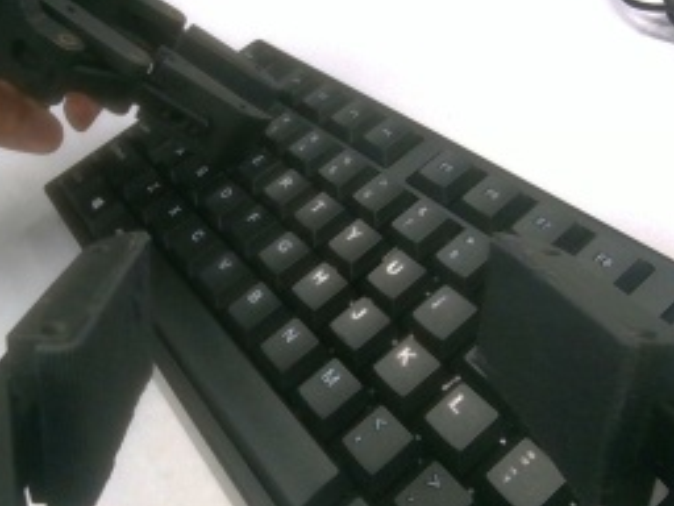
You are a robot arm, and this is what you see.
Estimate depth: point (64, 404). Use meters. 0.065 meters
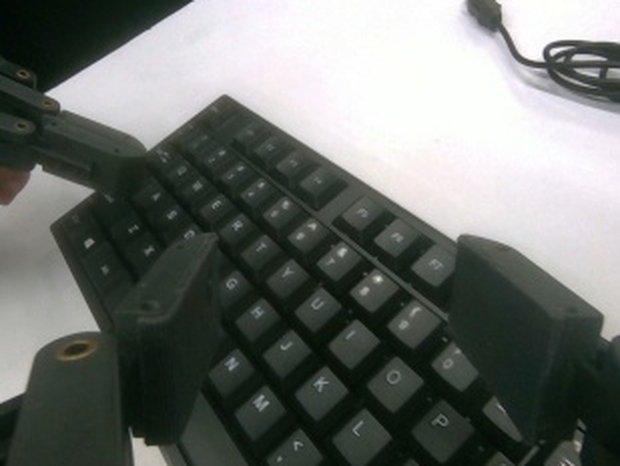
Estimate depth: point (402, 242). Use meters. 0.167 meters
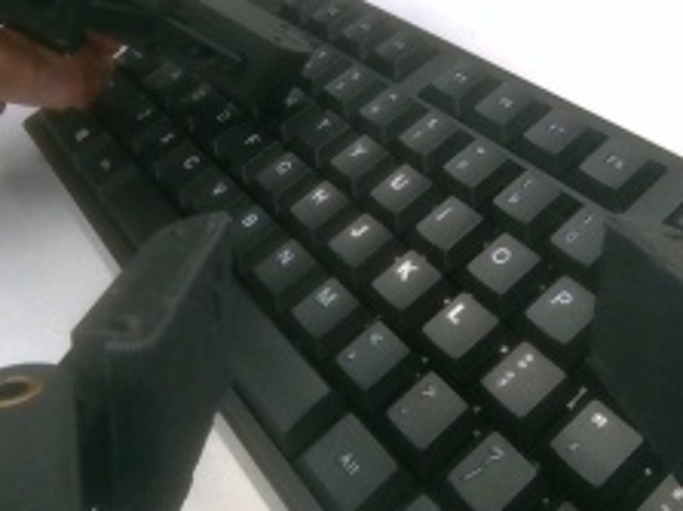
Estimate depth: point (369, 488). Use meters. 0.140 meters
